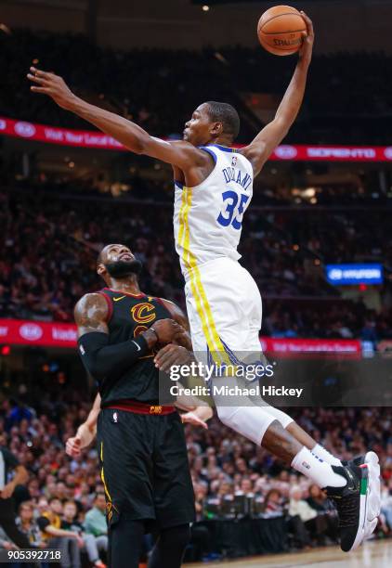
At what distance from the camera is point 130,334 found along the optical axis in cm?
545

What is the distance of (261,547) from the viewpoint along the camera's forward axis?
14766mm

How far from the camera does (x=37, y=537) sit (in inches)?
451

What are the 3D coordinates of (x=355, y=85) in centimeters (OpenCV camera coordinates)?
(635, -790, 3500)

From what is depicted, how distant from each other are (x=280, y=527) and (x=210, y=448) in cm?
370

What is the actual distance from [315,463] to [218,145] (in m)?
2.04

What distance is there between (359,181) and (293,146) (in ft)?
19.9

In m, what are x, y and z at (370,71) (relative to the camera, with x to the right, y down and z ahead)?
(6.85, -8.34, 34.53)

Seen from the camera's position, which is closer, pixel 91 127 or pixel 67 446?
pixel 67 446

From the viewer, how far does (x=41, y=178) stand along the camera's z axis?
31125mm

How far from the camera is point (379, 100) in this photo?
3475 cm

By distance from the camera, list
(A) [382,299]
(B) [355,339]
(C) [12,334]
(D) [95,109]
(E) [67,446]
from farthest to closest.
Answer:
(A) [382,299], (B) [355,339], (C) [12,334], (E) [67,446], (D) [95,109]

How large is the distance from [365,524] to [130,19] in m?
32.4

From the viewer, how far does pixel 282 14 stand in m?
5.74

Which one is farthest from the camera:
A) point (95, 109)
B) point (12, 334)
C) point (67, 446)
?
point (12, 334)

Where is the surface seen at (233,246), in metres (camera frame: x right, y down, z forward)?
(0.23, -0.23, 5.33)

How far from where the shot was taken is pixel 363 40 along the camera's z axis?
35.1 m

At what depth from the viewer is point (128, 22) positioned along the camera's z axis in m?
34.7

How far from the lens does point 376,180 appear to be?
35.8m

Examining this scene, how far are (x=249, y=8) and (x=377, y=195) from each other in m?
8.54

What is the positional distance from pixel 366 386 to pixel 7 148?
1673 cm

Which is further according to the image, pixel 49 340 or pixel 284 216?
pixel 284 216

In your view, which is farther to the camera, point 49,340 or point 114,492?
point 49,340
